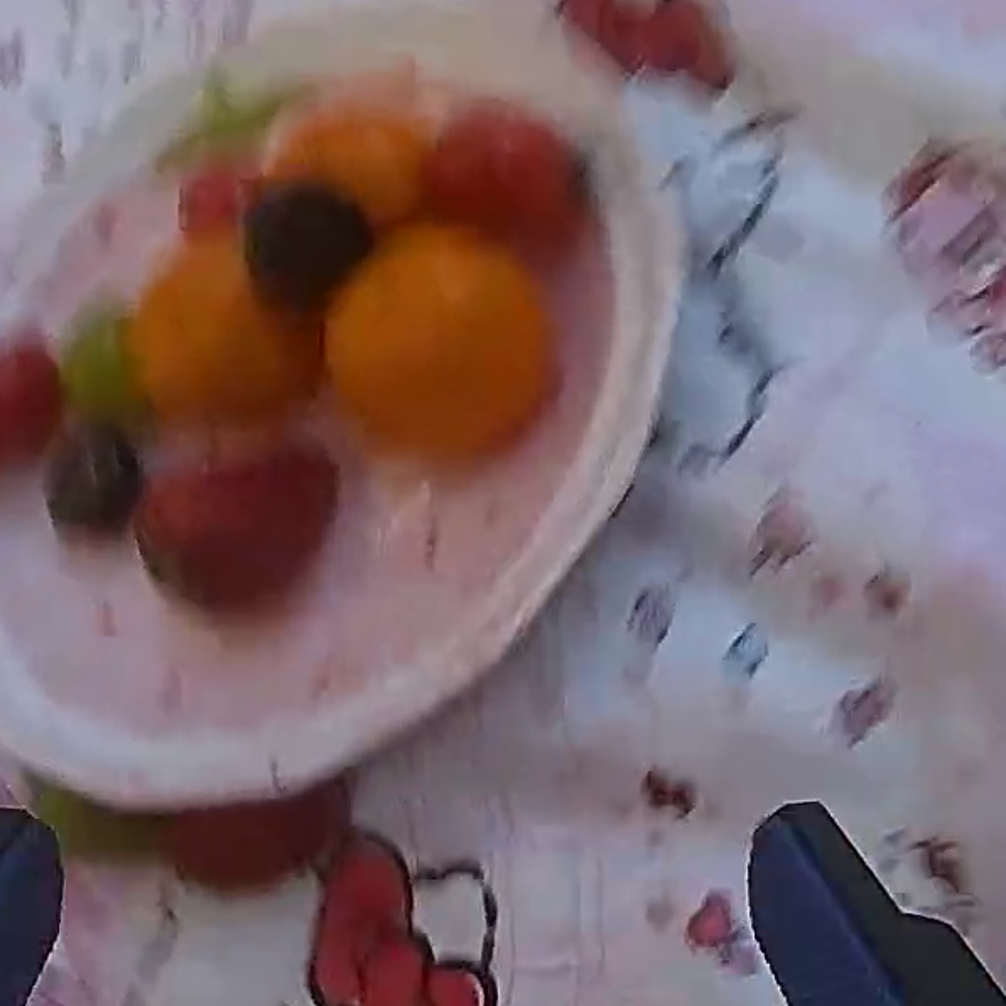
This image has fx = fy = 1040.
estimated width of the dark round fruit at (299, 232): 0.024 m
the plate distance to camera: 0.218 m
farther from viewpoint the dark round fruit at (299, 232) vs the red strawberry at (9, 392): the red strawberry
